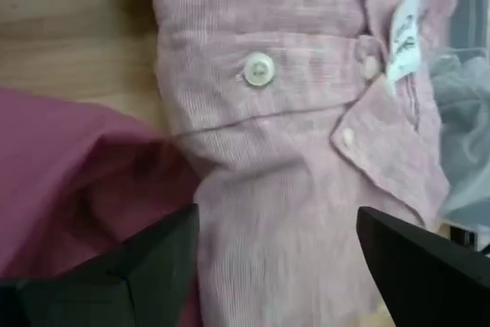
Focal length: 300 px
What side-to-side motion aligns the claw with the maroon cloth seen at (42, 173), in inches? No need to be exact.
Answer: left by 3 in
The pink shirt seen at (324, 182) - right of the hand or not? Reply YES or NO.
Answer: YES
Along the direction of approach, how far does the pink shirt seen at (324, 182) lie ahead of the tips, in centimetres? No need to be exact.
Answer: 3 cm
